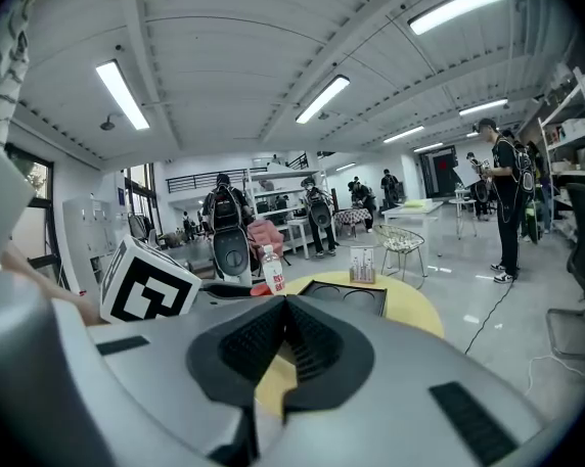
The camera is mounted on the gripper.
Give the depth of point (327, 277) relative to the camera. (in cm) 67.6 centimeters.
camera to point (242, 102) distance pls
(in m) 2.001 meters.
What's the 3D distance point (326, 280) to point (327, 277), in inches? 1.0 inches.
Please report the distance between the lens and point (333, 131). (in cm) 360.7 centimeters.
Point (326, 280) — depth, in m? 0.654 meters.
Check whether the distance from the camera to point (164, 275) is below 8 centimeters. No.
